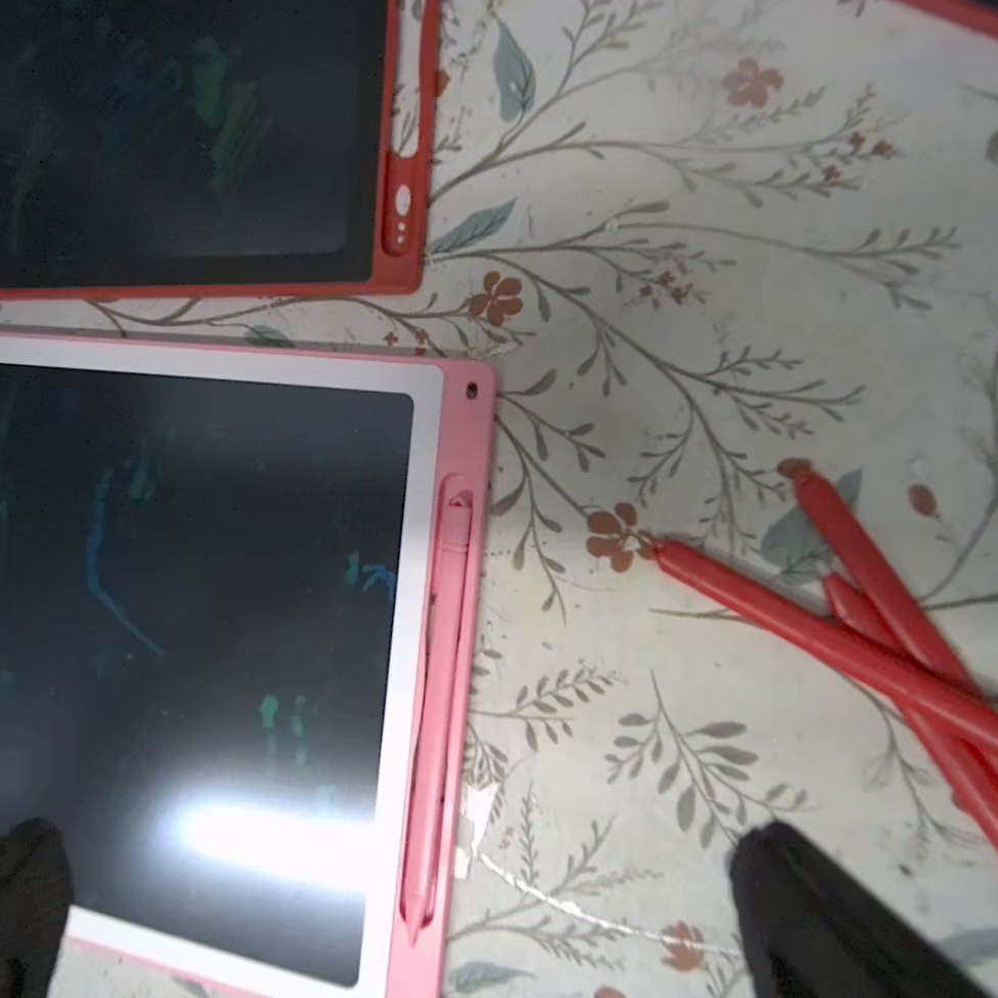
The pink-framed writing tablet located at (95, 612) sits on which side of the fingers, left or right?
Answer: Left
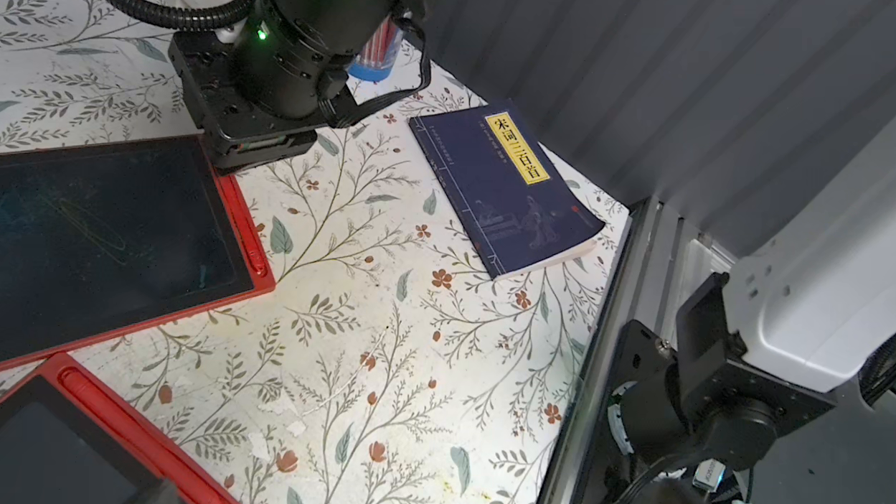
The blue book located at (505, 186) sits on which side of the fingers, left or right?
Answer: Right
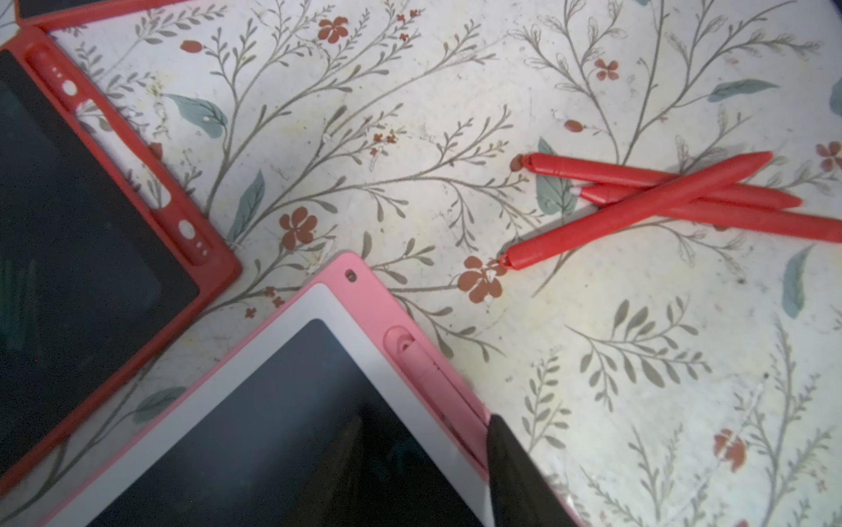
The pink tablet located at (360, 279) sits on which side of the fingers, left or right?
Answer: Left
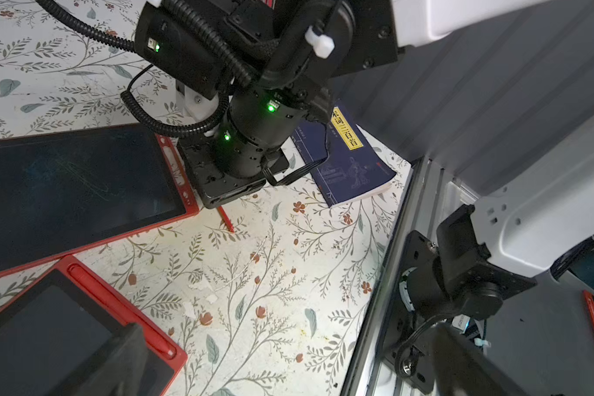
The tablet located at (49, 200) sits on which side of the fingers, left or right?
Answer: Left
